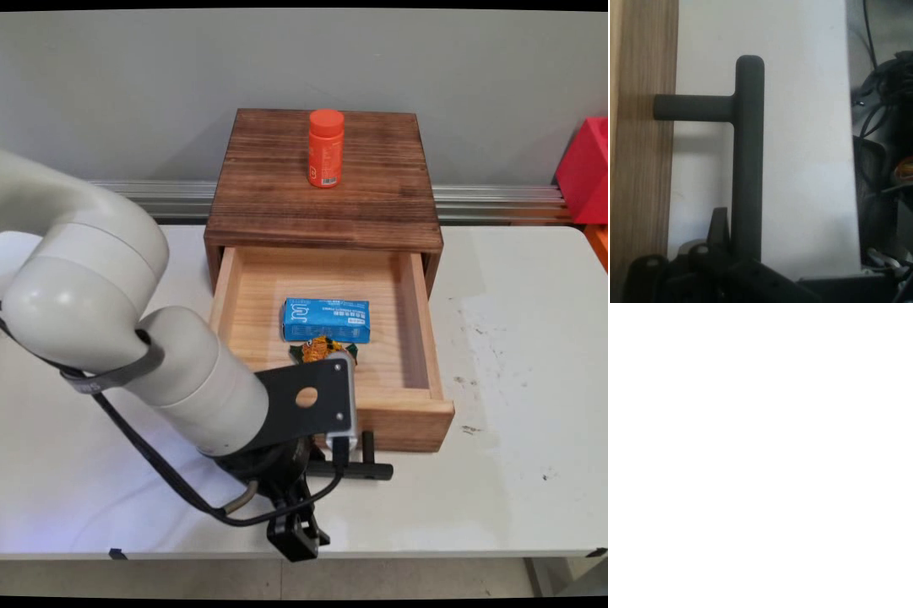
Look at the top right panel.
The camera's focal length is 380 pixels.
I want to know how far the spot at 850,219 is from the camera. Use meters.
0.244 m.

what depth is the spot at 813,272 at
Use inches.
9.4 in.

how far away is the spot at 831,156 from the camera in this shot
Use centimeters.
24.8 cm.

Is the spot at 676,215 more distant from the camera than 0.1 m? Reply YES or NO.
YES.

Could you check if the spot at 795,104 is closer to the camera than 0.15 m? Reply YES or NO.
NO.

